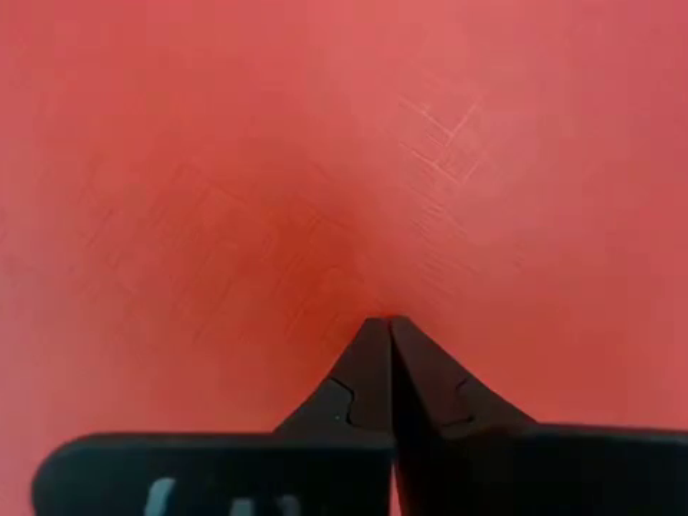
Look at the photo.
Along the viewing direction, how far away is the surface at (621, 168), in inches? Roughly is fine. 4 in.
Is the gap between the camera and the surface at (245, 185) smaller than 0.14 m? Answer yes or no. Yes.
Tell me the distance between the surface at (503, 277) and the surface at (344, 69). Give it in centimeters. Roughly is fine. 6 cm.
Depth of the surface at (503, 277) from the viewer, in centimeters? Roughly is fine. 10 cm.
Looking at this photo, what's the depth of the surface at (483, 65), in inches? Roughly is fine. 4 in.
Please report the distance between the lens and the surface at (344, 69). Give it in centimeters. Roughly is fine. 10 cm.
